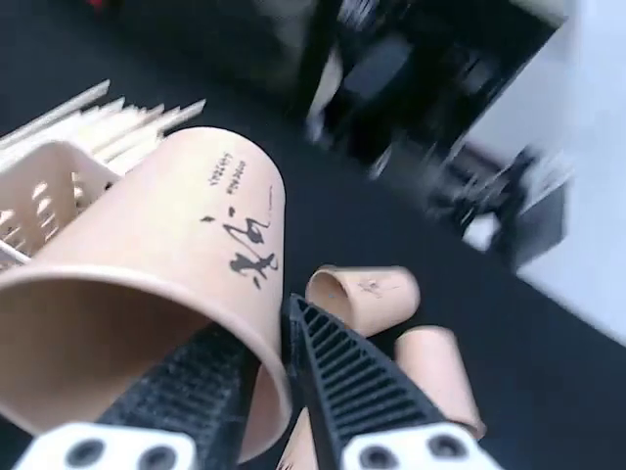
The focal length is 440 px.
Prompt: What distance separates the point at (304, 313) from the camera (millimeters)? Write numbers in words.
Response: One hundred nineteen millimetres.

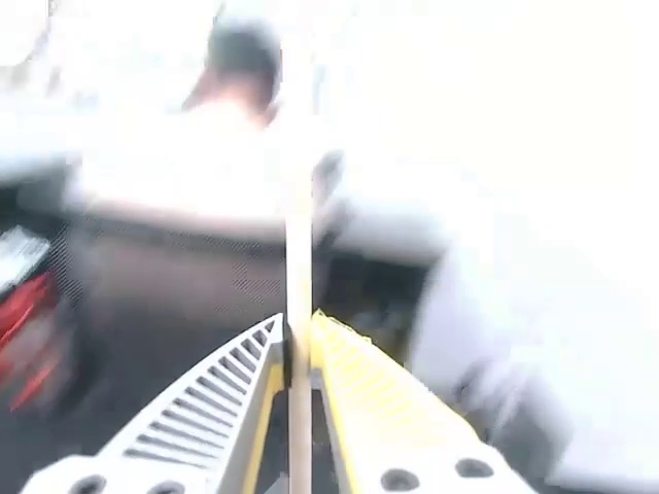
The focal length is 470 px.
Prompt: What distance separates the point at (91, 428) from the camera (millimeters)? Write numbers in words.
Response: Five hundred seventeen millimetres.

